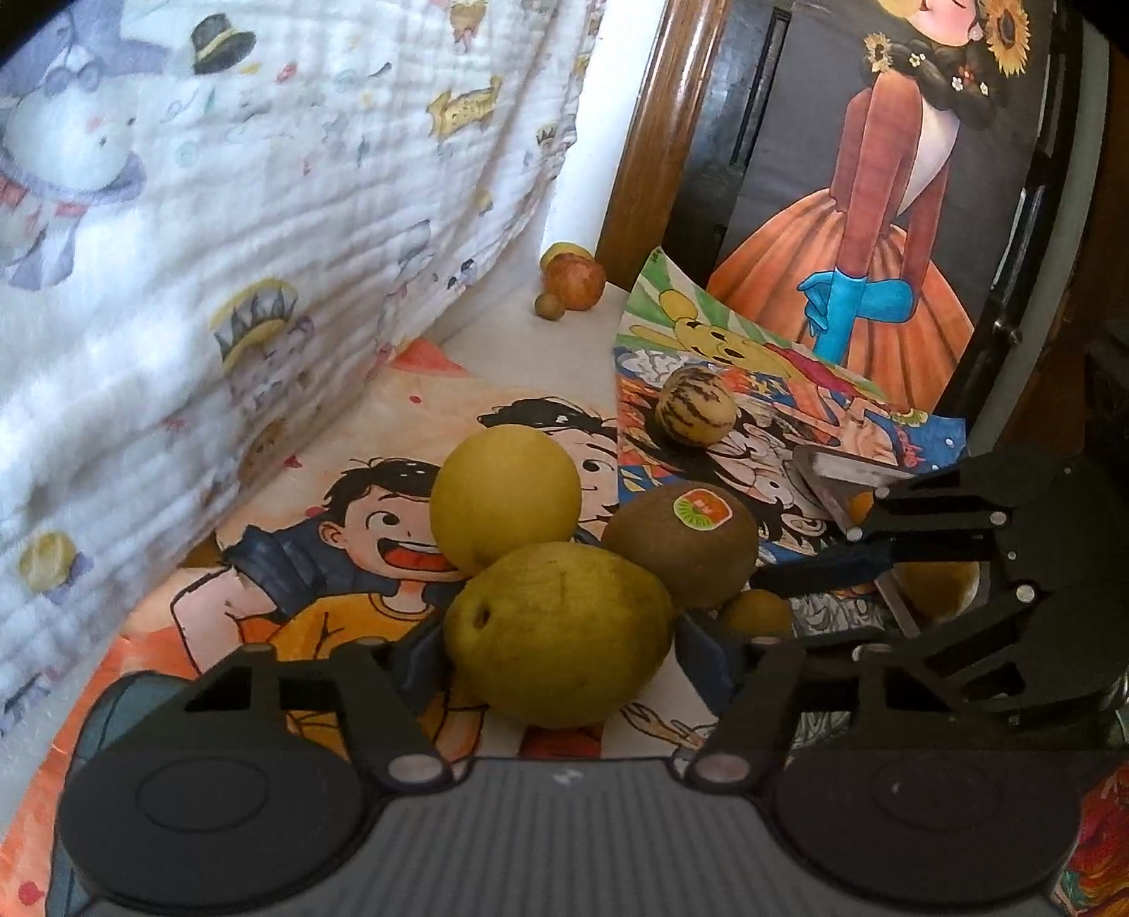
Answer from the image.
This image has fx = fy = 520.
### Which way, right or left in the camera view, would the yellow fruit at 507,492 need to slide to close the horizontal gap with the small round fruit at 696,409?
right

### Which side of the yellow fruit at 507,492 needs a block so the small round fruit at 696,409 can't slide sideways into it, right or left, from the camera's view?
right

